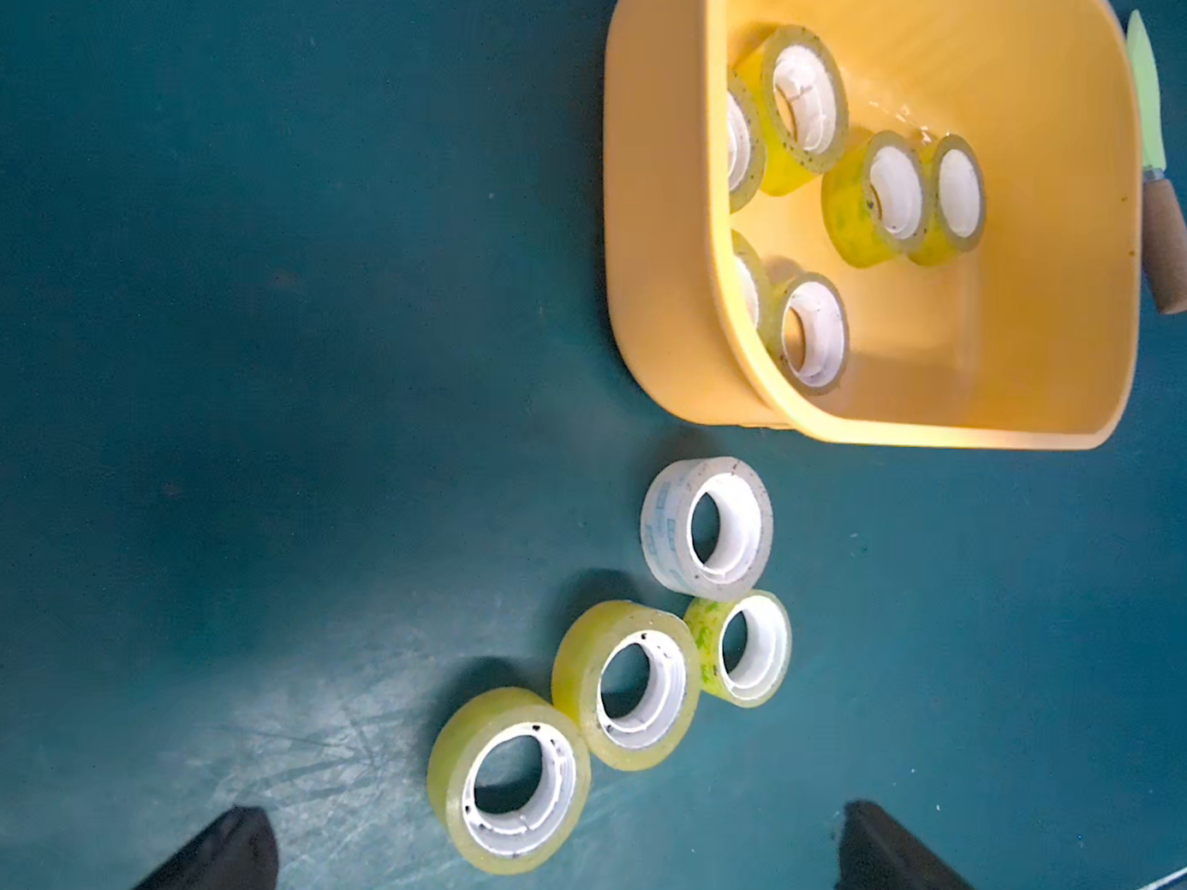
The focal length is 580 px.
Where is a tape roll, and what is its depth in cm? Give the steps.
Position in the image: (512, 841)
Opposite edges: (440, 731), (572, 829)
Span in the image = √((572 − 440)² + (829 − 731)²) = 164 px
True span ≈ 4.7 cm
Depth = focal length × true span / span in the image = 580 × 4.7 / 164 = 16.6 cm
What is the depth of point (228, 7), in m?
0.137
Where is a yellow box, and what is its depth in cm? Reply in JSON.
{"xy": [969, 31], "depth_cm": 22.0}
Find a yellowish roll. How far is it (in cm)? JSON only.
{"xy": [792, 74], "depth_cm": 20.8}
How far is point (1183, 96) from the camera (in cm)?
42.1
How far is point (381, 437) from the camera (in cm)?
15.6
